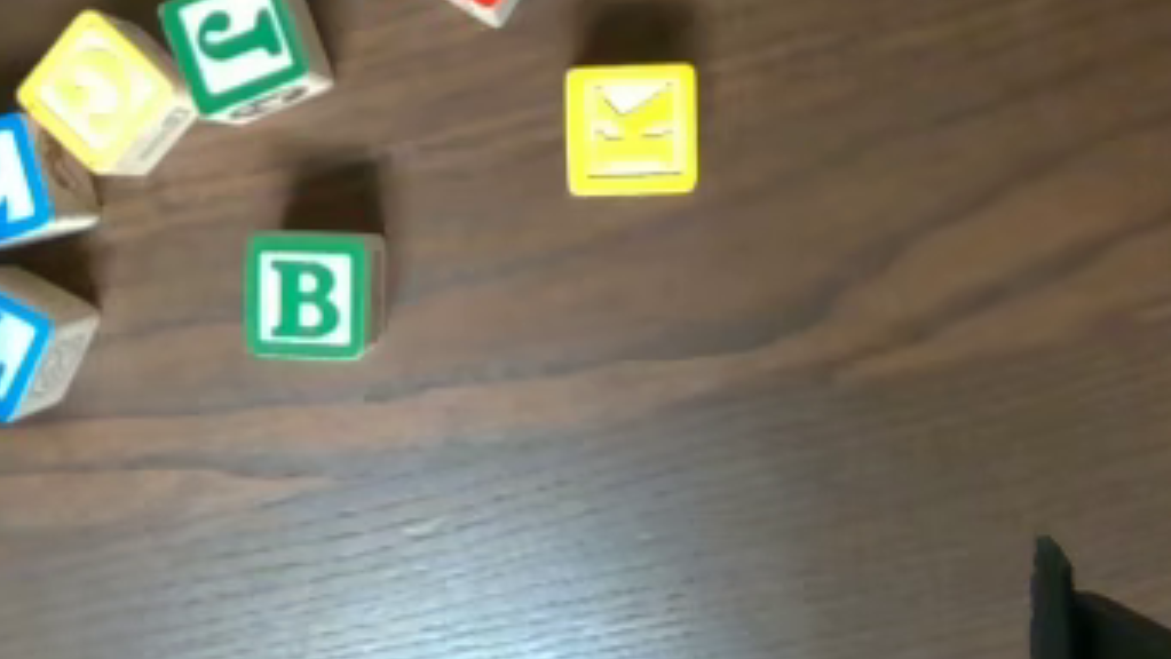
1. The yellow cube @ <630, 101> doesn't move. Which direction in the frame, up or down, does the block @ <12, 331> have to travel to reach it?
up
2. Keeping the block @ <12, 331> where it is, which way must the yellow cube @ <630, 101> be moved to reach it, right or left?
left
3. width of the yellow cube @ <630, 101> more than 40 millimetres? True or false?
false
